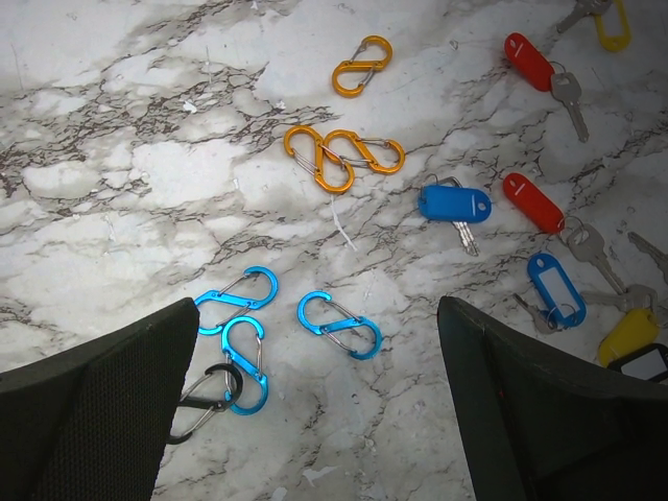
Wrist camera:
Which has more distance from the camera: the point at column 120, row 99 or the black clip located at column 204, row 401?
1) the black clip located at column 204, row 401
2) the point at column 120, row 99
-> 2) the point at column 120, row 99
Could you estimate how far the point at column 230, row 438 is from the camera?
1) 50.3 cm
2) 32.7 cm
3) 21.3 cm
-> 3) 21.3 cm
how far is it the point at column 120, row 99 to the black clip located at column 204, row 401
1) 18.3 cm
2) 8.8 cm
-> 1) 18.3 cm
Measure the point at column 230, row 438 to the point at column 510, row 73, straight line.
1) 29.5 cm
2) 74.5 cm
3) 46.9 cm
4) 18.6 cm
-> 1) 29.5 cm
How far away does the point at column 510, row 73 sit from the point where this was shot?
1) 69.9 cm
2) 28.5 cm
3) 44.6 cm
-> 2) 28.5 cm
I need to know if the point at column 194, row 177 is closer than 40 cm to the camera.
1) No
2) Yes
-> 2) Yes
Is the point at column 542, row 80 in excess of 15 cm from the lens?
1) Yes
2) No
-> 1) Yes
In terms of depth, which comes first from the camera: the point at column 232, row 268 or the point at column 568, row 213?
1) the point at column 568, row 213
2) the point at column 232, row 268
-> 2) the point at column 232, row 268
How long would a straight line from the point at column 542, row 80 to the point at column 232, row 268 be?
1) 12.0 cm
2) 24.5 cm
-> 2) 24.5 cm
